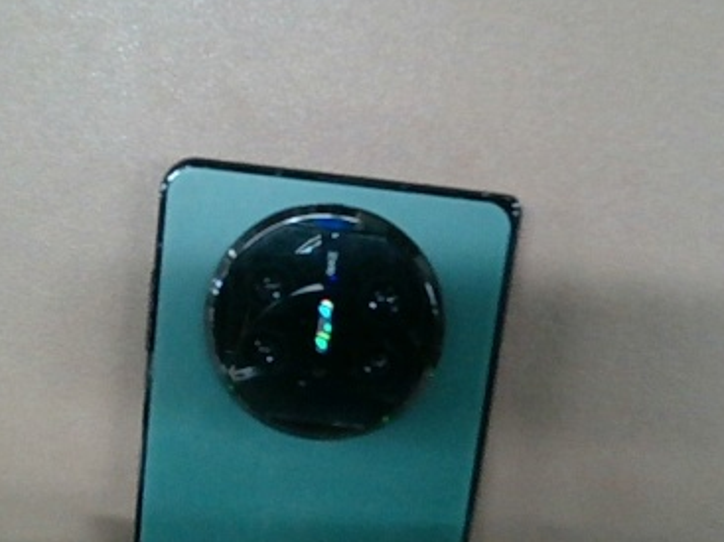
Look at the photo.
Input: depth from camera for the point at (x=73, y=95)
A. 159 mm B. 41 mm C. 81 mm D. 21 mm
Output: A. 159 mm
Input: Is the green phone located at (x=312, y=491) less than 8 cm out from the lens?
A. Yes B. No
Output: B. No
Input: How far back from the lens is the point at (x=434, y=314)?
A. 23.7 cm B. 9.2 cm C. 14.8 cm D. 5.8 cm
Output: C. 14.8 cm
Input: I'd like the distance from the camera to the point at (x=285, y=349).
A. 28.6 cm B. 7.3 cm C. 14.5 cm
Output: C. 14.5 cm
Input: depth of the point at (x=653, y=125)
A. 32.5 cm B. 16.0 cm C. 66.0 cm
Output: B. 16.0 cm
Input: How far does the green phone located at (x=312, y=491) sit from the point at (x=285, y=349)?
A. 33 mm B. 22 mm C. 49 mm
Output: A. 33 mm
